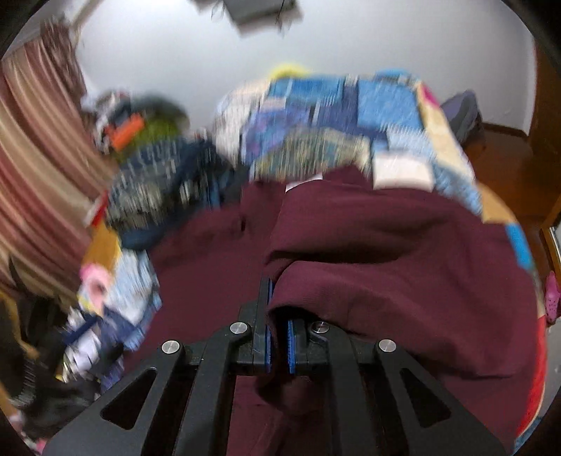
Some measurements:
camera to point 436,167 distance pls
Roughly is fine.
24cm
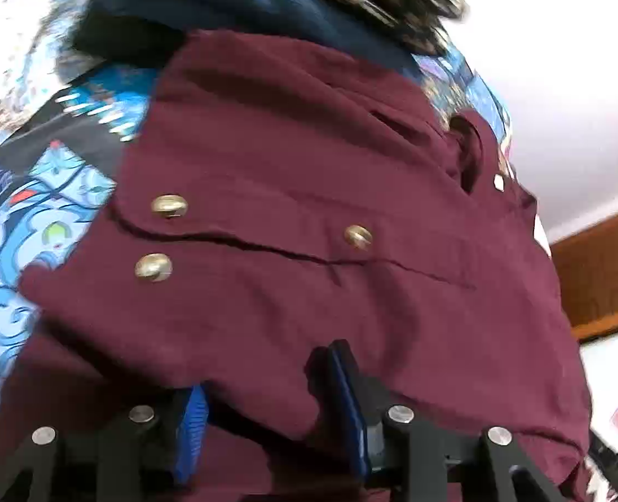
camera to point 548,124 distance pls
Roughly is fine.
138cm
